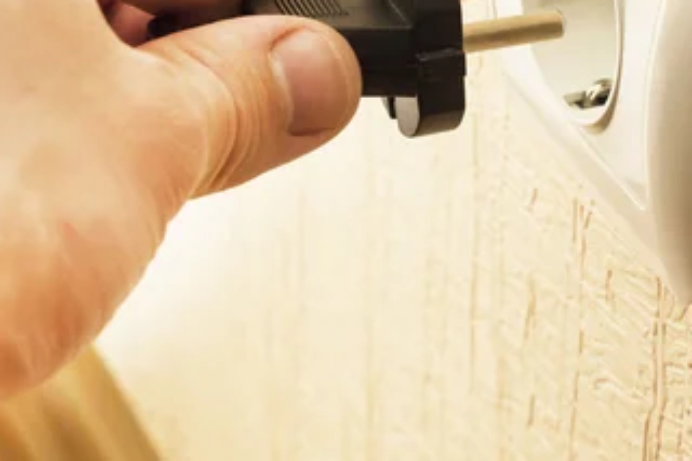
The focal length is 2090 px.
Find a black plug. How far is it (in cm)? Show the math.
Position in the image: (405, 18)
Opposite edges: (158, 18), (556, 35)
Size in the image = √((556 − 158)² + (35 − 18)²) = 398 px
True size ≈ 6.1 cm
Distance = focal length × true size / size in the image = 2090 × 6.1 / 398 = 32.0 cm
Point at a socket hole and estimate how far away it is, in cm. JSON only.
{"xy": [578, 3], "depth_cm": 37.0}
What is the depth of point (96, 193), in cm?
28.5
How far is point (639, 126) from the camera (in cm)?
33.7
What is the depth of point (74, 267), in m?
0.283
